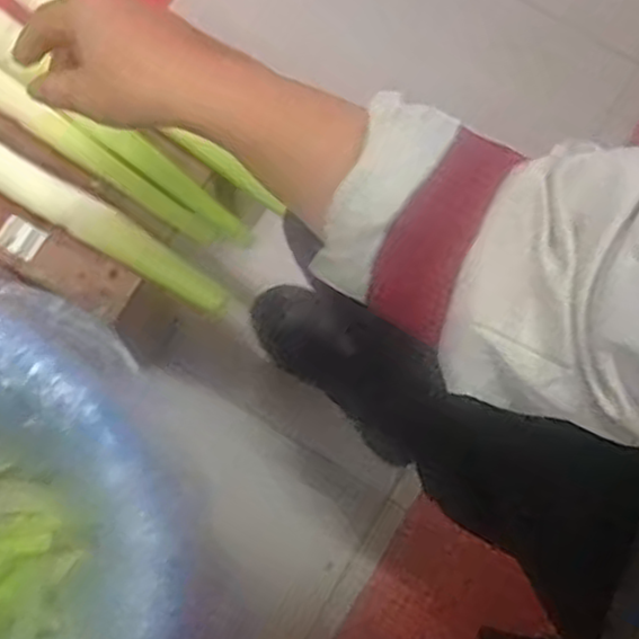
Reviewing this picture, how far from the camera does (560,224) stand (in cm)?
34.5

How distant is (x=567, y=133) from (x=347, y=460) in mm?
537

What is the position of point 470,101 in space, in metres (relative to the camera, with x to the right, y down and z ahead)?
(0.197, -0.286, 1.081)

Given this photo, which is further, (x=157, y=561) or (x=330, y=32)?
(x=330, y=32)

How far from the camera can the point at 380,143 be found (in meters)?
0.38

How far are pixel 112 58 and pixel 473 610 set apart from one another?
25.87 inches

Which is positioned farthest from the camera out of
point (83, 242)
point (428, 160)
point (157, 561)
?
point (83, 242)

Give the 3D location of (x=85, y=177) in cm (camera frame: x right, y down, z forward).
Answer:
(-18.1, -11.0, 61.9)

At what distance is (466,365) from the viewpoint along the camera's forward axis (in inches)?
14.58

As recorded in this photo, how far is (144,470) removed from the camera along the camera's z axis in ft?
1.64

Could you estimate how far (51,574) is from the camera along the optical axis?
2.148 ft

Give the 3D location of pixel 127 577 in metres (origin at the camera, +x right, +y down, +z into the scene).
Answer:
(-0.116, 0.155, 0.488)

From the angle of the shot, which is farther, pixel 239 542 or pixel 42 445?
pixel 239 542

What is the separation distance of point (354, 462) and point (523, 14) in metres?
0.56

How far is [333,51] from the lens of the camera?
1.03m

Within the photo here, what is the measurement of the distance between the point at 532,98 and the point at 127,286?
2.161ft

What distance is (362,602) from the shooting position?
0.84 m

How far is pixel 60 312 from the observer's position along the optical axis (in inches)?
23.34

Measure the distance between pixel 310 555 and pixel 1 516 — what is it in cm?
30.9

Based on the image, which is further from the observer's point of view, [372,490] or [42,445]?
[372,490]

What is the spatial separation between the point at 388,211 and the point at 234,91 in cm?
9.7

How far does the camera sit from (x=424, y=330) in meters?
0.41

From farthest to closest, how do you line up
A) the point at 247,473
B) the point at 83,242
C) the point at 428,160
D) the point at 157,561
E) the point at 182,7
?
the point at 182,7
the point at 247,473
the point at 83,242
the point at 157,561
the point at 428,160
